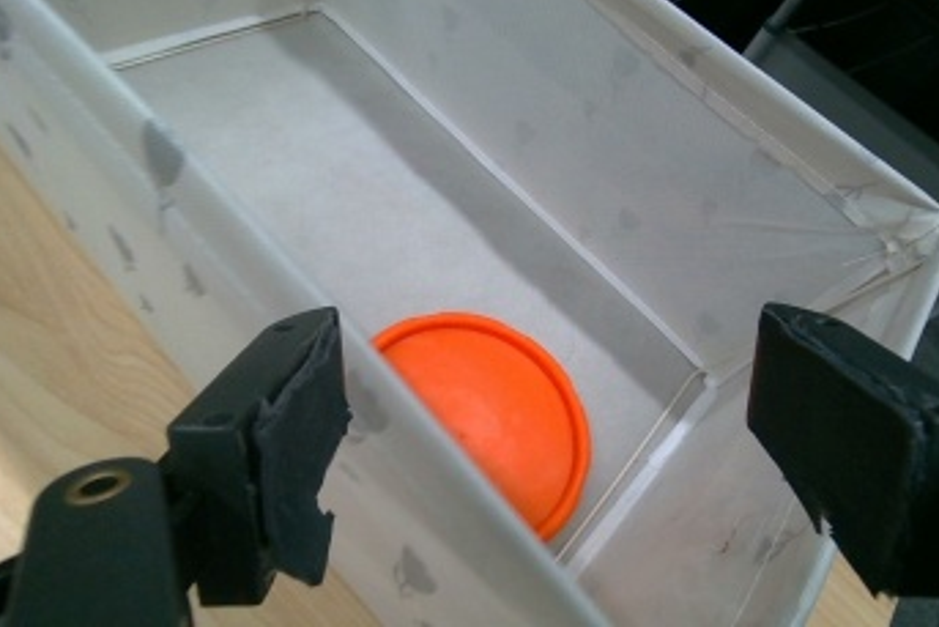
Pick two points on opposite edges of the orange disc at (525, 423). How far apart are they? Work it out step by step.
Actual size ≈ 13.4 cm
Opposite edges: (432, 315), (582, 489)
Size in the image = sqrt((582 - 432)^2 + (489 - 315)^2) = 230 px
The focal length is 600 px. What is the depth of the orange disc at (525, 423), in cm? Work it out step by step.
Depth = focal length * actual size / size in the image = 600 * 13.4 / 230 = 35.0 cm
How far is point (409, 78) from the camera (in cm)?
49.3
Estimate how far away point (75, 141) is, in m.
0.207
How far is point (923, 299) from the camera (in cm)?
24.7
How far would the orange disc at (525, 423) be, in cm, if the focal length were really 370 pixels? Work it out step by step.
Depth = focal length * actual size / size in the image = 370 * 13.4 / 230 = 21.6 cm
